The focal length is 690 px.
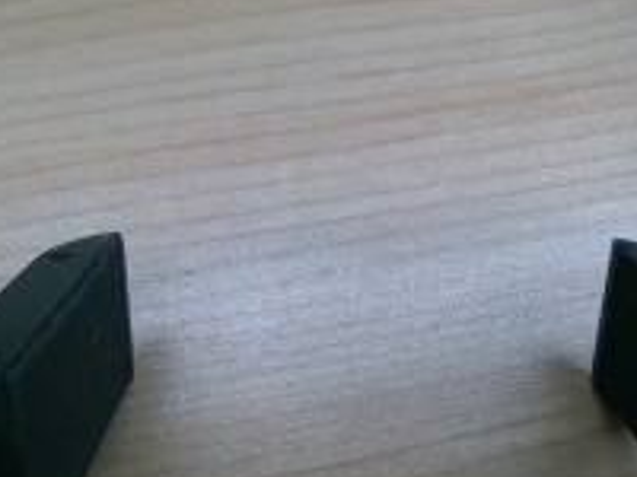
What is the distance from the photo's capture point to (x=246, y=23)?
0.468 feet

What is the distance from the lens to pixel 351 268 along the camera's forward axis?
11.7 cm

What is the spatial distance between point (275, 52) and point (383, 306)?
5.8 centimetres

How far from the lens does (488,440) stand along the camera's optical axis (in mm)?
104

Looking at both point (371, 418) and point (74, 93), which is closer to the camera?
point (371, 418)

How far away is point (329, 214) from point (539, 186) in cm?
3.9

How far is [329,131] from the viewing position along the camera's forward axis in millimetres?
130

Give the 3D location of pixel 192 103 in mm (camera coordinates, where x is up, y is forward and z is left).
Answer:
(26, 132, 24)

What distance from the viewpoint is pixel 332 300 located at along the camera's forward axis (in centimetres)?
11.4

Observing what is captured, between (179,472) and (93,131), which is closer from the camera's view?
(179,472)

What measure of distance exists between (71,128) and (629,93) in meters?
0.108

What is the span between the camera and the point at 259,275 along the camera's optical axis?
11.5 centimetres

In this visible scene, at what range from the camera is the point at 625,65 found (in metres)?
0.140

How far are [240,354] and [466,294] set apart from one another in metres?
0.038

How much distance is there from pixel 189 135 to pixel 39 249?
0.111 feet

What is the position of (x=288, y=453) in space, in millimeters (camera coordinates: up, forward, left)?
(-32, 101, 5)

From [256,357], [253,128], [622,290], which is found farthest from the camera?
[253,128]

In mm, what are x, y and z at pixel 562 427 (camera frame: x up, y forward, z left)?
(-29, 105, -37)

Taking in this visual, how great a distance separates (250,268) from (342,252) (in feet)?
0.052

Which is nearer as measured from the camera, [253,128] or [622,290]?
[622,290]

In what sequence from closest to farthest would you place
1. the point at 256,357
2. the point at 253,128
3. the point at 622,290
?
the point at 622,290, the point at 256,357, the point at 253,128

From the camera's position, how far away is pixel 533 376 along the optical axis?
0.357 feet

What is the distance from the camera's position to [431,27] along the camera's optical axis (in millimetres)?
144
